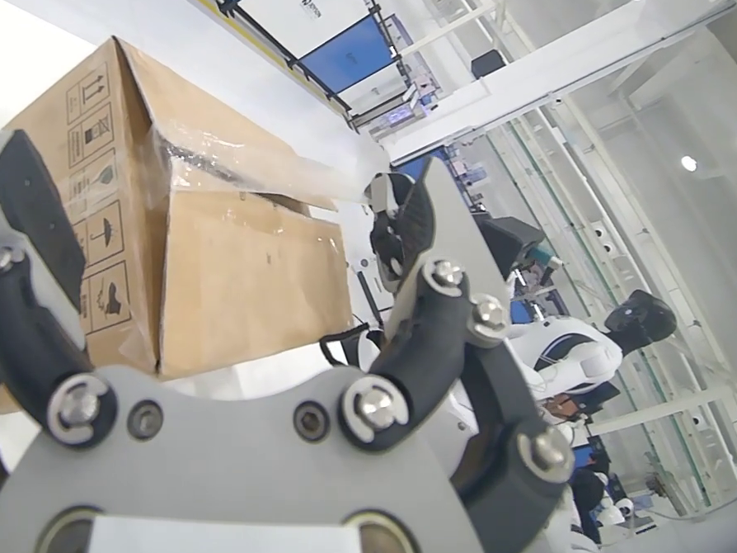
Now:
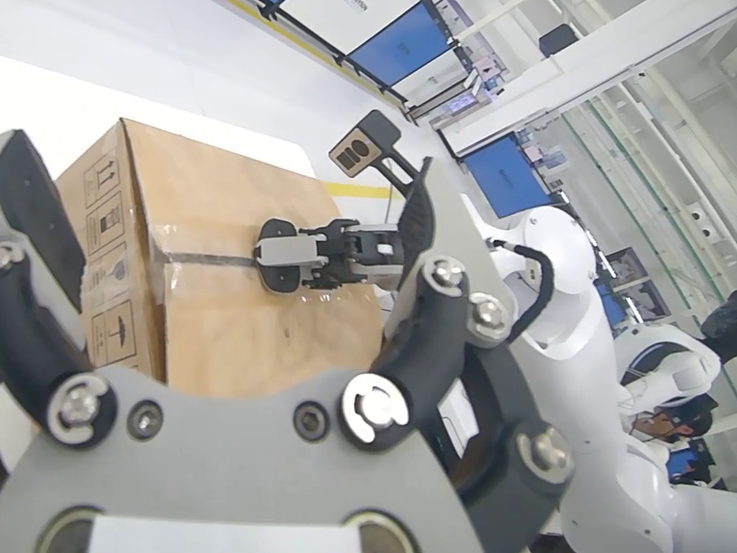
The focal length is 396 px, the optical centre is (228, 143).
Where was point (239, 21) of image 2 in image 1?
[197, 13]
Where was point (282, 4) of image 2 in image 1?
[240, 2]
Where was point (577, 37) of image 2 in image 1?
[504, 63]
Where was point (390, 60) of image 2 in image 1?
[337, 68]
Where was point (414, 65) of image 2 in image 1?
[359, 75]
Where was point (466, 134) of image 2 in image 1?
[401, 145]
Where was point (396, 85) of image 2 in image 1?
[341, 93]
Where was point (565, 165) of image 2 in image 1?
[486, 180]
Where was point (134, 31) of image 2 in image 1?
[91, 9]
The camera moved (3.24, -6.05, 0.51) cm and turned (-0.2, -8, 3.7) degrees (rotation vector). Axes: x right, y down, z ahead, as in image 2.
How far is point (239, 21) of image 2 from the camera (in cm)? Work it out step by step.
Same point in image 1: (197, 13)
Lens distortion: small
With the camera's turn undone = (197, 13) rotated by (0.2, 8, -3.7) degrees = (244, 12)
Shift in y = 12 − 21 = -9 px, too small to triangulate
Depth by eye ≈ 300.3 cm
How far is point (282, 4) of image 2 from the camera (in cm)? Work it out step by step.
Same point in image 1: (240, 2)
Lens distortion: small
With the camera's turn undone = (240, 2) rotated by (0.2, 8, -3.7) degrees = (287, -4)
Shift in y = -4 − 4 = -8 px, too small to triangulate
Depth by eye ≈ 342.7 cm
